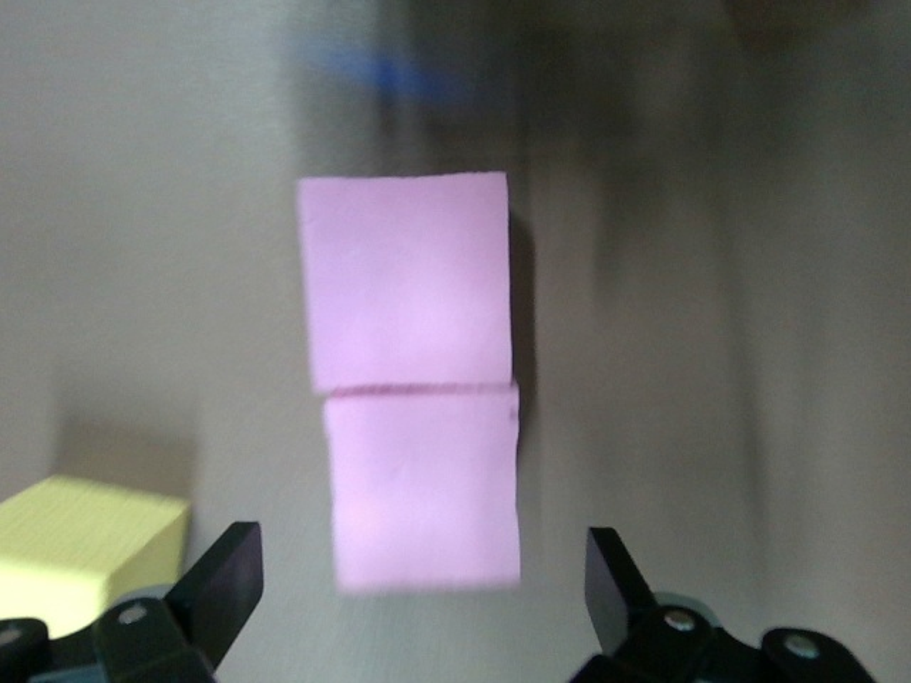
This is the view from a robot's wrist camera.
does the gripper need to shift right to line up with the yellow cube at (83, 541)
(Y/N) N.
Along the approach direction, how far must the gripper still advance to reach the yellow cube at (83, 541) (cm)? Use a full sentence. To be level with the yellow cube at (83, 541), the gripper must still advance 2.6 cm.
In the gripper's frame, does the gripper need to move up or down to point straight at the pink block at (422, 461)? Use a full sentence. To aim directly at the pink block at (422, 461), the end effector must shift, in its own frame, up.
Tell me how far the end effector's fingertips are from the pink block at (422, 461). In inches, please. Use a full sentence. Measured from the fingertips, the pink block at (422, 461) is 1.1 in away.
